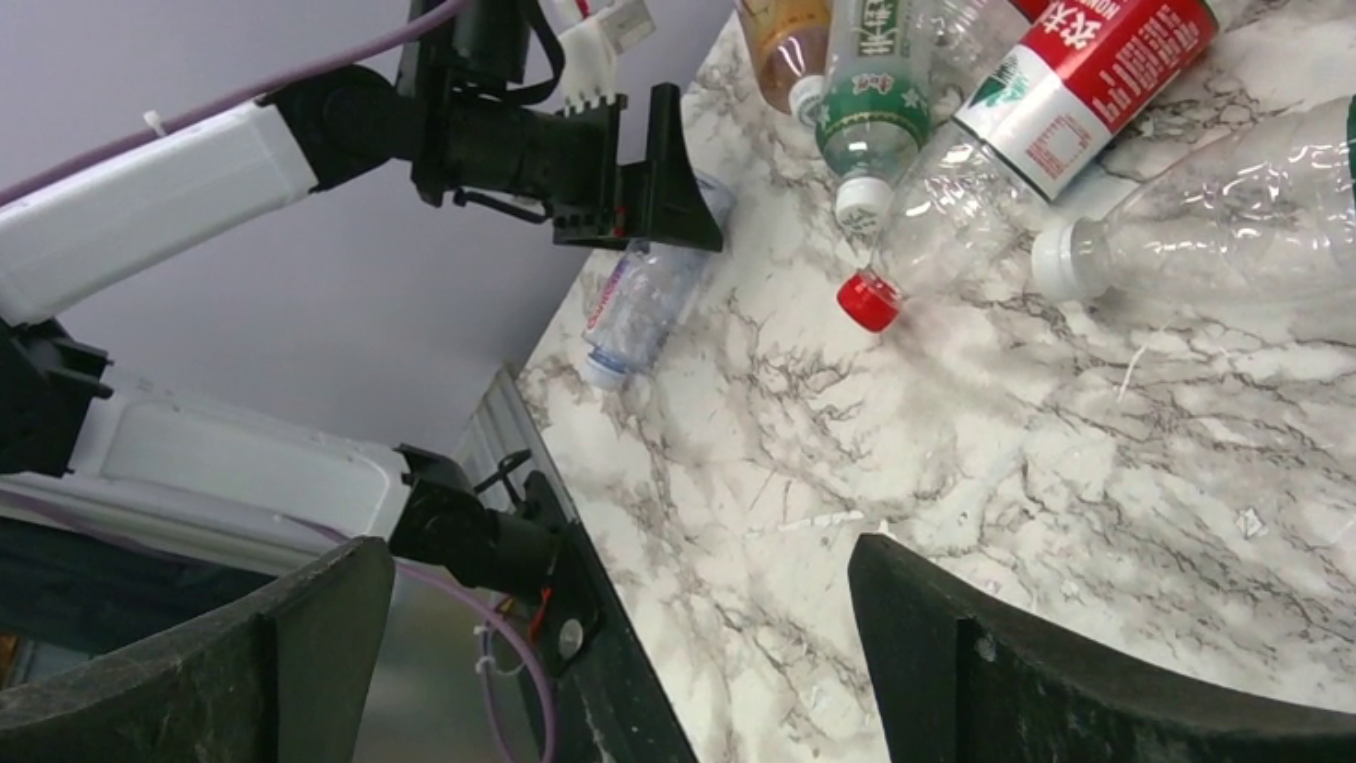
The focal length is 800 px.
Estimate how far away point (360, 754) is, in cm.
85.9
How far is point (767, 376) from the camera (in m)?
0.522
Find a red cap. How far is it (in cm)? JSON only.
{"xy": [866, 295], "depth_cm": 41.4}
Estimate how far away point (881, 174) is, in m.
0.447
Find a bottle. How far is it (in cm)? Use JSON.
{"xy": [1104, 50], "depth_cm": 33.3}
